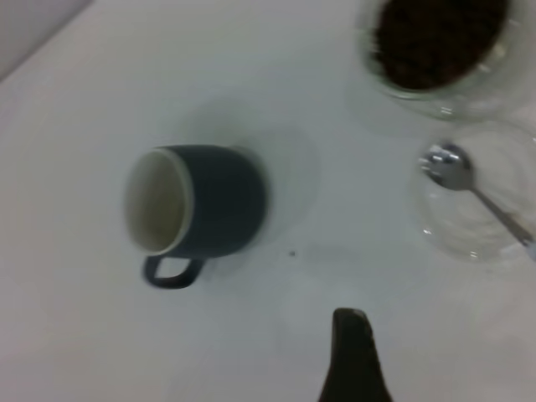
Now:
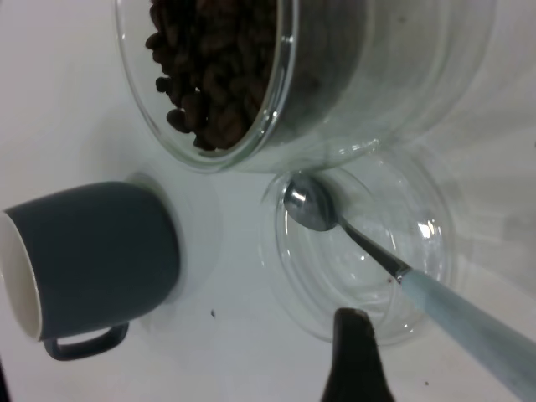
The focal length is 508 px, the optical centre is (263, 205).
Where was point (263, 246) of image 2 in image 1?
[357, 195]
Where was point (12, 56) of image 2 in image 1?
[89, 49]
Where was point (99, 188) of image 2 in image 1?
[212, 149]
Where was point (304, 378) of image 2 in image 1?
[380, 290]
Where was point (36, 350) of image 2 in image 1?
[29, 327]
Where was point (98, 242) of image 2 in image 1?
[224, 182]
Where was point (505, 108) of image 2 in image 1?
out of view
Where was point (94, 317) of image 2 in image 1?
[211, 240]
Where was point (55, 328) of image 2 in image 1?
[189, 241]
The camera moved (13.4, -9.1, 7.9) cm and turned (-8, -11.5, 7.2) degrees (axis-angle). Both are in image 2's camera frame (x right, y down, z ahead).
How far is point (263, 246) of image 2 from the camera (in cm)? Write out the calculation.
In image 1: (357, 195)
Lens distortion: small
Corrected for the turn = (357, 195) rotated by (8, 11.5, -7.2) degrees = (463, 101)
Disparity in x = 463 - 263 = 200 px
Pixels from centre = 463 - 263 = 200 px
Depth = (focal length * move right - pixels from centre * move ahead) / disparity = (508 * 13.4 - 200 * 7.9) / 200 = (6807.2 - 1580) / 200 = 5227.2 / 200 = 26.1 cm
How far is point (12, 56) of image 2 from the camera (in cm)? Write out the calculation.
In image 1: (89, 49)
Lens distortion: small
Corrected for the turn = (89, 49) rotated by (8, 11.5, -7.2) degrees = (169, -5)
Disparity in x = 169 - 12 = 157 px
Pixels from centre = 169 - 263 = -94 px
Depth = (focal length * move right - pixels from centre * move ahead) / disparity = (508 * 13.4 - (-94) * 7.9) / 157 = (6807.2 - (-742.6)) / 157 = 7549.8 / 157 = 48.1 cm
